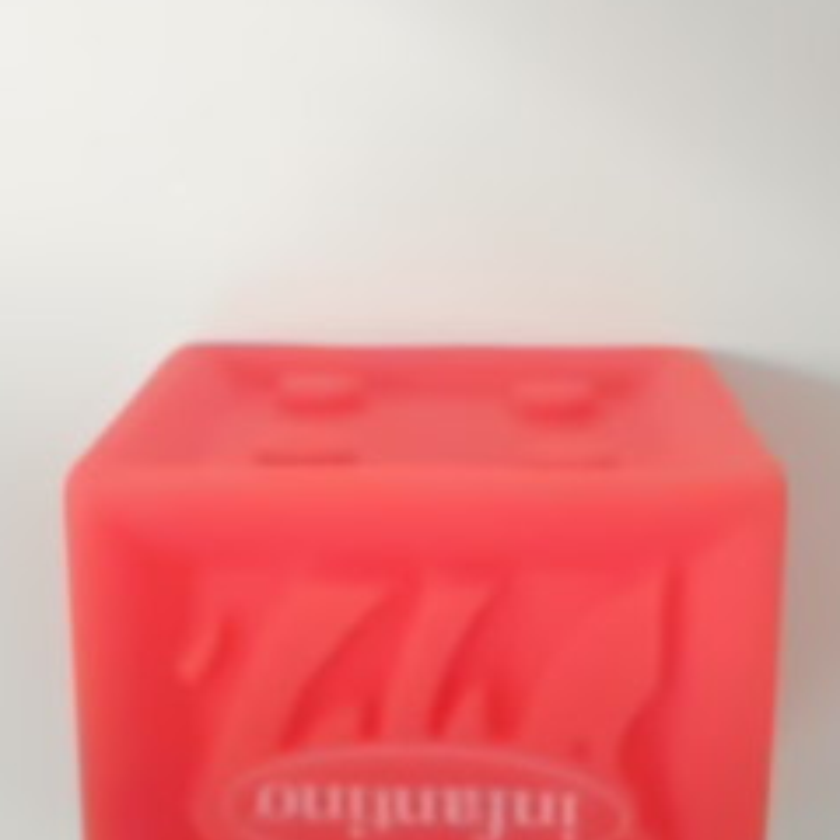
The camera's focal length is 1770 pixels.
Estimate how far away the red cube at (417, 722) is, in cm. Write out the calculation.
Actual size ≈ 5.3 cm
Edges: (82, 722), (771, 722)
Size in pixels = 771 - 82 = 689 px
Depth = focal length * actual size / size in pixels = 1770 * 5.3 / 689 = 13.6 cm
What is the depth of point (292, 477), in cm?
13.2
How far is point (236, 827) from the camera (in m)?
0.137
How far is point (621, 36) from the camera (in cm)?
16.9
